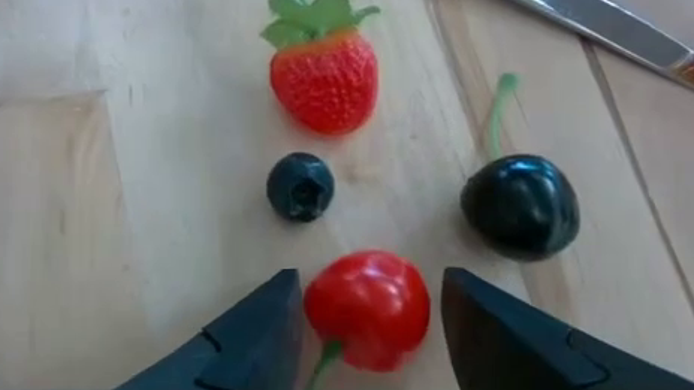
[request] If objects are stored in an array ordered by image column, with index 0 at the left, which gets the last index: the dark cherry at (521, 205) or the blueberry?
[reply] the dark cherry
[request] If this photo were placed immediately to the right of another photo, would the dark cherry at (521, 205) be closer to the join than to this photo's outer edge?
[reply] no
